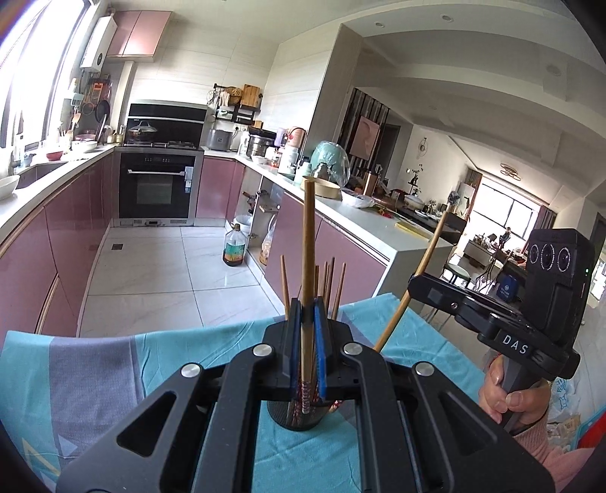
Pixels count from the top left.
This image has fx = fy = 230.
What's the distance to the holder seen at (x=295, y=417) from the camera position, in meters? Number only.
0.228
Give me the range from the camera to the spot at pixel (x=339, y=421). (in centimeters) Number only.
26.0
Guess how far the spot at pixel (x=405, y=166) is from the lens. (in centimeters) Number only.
412.8
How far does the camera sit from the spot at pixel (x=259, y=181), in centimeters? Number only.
176.7
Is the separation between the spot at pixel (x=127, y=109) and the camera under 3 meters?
yes
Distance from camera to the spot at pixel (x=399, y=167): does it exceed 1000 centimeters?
no
